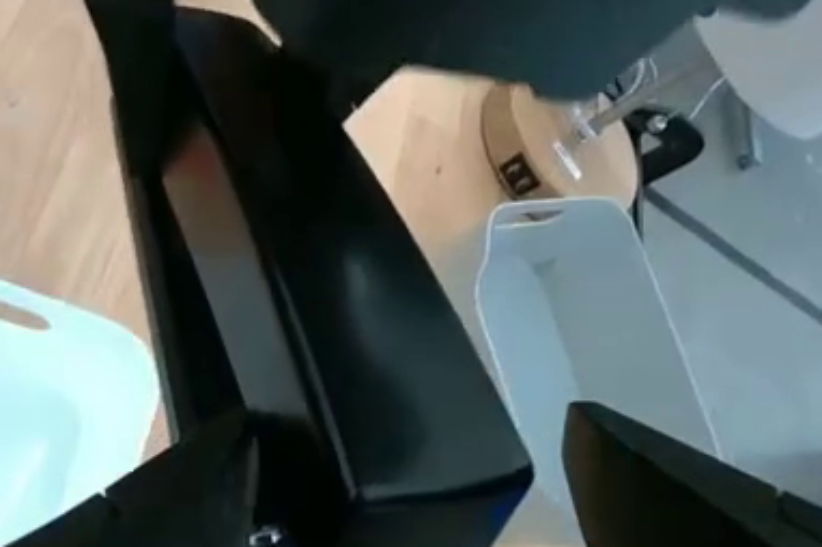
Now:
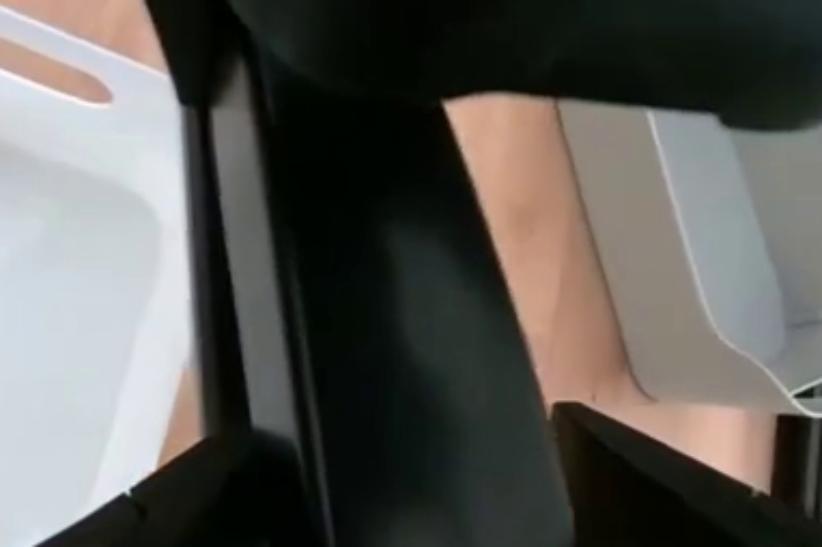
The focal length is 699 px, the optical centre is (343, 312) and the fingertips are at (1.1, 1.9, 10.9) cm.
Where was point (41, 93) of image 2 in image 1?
out of view
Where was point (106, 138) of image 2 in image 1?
[39, 354]
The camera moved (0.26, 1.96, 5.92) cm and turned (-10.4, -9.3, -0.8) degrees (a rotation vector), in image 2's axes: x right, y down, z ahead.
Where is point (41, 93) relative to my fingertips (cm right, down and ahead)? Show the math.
In image 1: out of view, so can't triangulate
Estimated depth: about 20.5 cm
Right of the camera = (x - centre x) * depth / focal length = (41 - 343) * 20.5 / 699 = -8.9 cm
Down from the camera = (y - centre y) * depth / focal length = (93 - 312) * 20.5 / 699 = -6.4 cm
From the fingertips = (right, down, depth) - fingertips = (-8.9, -6.4, 20.5) - (1.1, 1.9, 10.9) = (-10.0, -8.3, 9.6) cm
If I closed now, would that point be between the fingertips? no
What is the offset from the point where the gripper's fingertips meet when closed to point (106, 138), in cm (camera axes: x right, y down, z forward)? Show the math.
In image 1: (39, 354)
Lens distortion: small
Without the rotation = (39, 354) rotated by (10.4, 9.3, 0.8) degrees = (165, 224)
Shift in y = 224 - 138 = 86 px
Pixels from centre = 224 - 312 = -88 px
Depth = (focal length * move down - pixels from centre * move ahead) / shift = (699 * 1.96 - (-88) * 5.92) / 86 = (1370.04 - (-520.96)) / 86 = 1891 / 86 = 22.0 cm
Right of the camera = (x - centre x) * depth / focal length = (106 - 343) * 22.0 / 699 = -7.5 cm
Down from the camera = (y - centre y) * depth / focal length = (138 - 312) * 22.0 / 699 = -5.5 cm
From the fingertips = (right, down, depth) - fingertips = (-7.5, -5.5, 22.0) - (1.1, 1.9, 10.9) = (-8.6, -7.4, 11.1) cm
If I closed now, would that point be between the fingertips? no
